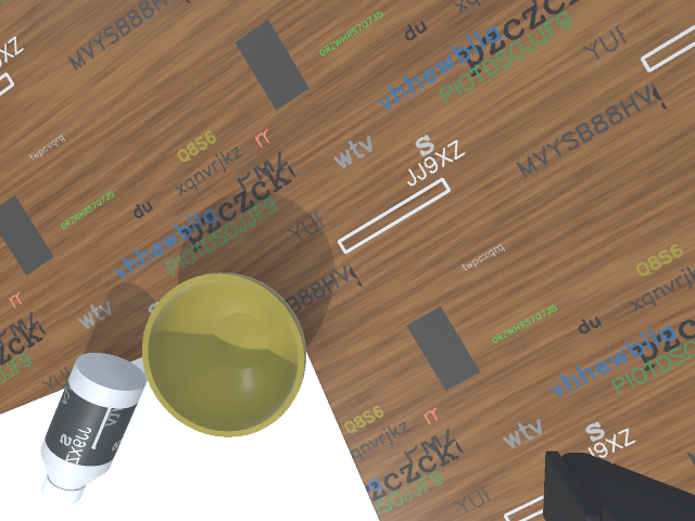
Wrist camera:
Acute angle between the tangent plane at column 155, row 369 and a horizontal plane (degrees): 82°
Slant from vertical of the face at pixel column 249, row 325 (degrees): 90°
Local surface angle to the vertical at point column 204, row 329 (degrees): 60°
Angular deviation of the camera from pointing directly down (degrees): 11°
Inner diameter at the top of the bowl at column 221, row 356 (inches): 4.2 inches
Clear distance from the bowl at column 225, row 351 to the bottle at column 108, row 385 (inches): 0.7 inches
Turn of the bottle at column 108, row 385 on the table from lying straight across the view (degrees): 65°
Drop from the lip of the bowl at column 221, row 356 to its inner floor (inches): 1.7 inches
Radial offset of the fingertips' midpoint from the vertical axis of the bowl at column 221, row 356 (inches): 5.2 inches
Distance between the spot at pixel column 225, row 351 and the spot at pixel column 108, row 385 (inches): 3.4 inches
